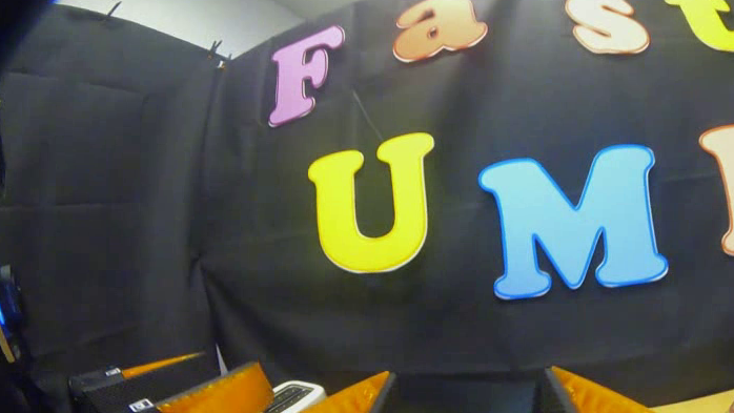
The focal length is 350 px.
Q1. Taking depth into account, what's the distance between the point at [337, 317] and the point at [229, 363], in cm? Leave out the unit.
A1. 37.9

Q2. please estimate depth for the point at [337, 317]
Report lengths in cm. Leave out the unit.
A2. 76.9

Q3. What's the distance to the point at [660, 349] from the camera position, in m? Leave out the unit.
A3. 0.411

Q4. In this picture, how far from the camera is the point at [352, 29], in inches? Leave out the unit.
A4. 32.5

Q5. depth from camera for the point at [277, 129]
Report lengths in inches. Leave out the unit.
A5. 33.6

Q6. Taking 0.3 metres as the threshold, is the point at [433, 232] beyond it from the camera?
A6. Yep

